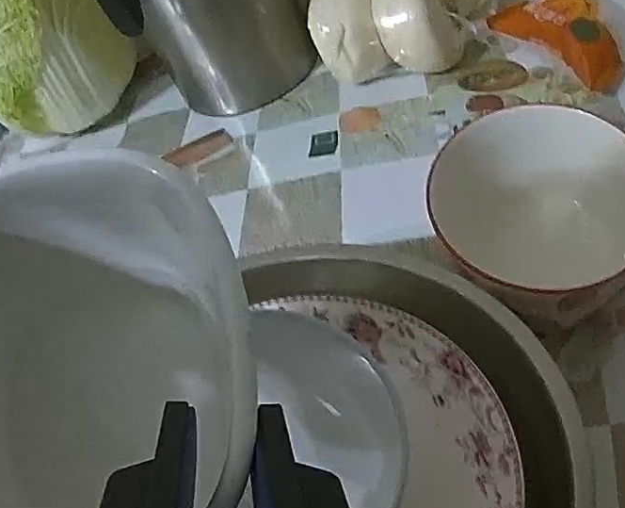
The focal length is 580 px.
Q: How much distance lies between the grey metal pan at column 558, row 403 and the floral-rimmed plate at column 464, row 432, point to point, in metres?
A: 0.042 m
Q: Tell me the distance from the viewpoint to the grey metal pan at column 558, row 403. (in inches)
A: 7.9 in
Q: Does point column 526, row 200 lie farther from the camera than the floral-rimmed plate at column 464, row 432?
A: Yes
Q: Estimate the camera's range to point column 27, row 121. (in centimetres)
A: 46.1 cm
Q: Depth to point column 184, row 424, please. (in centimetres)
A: 10.6 cm
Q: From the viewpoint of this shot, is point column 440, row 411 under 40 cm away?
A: Yes
